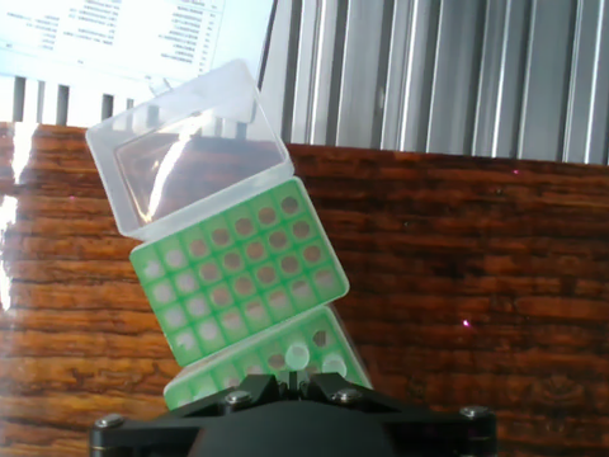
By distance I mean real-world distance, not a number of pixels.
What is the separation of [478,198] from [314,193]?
0.145 m

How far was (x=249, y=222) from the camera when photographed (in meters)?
0.376

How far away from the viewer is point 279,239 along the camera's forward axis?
375 mm

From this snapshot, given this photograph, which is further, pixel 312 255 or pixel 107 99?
pixel 107 99

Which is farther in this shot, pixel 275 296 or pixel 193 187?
pixel 193 187

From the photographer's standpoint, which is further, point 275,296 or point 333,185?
point 333,185

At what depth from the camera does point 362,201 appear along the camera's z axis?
0.506 meters

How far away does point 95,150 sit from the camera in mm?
414

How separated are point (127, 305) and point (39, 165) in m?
0.147

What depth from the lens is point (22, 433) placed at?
1.713 feet

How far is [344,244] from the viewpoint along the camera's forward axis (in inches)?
20.01

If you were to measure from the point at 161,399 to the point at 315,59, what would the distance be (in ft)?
1.091

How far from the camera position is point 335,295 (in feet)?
1.220

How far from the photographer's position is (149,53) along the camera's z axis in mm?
505

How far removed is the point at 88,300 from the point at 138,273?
165 mm

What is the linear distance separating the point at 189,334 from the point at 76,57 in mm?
285

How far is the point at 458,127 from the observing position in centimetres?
50.4

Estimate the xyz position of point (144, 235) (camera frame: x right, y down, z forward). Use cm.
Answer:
(-11.1, 0.5, 39.6)

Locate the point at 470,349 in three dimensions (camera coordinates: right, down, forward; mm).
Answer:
(146, 107, 509)

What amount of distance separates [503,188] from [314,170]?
0.166 m

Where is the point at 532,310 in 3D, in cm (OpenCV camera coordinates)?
(20.0, 7.2, 50.6)
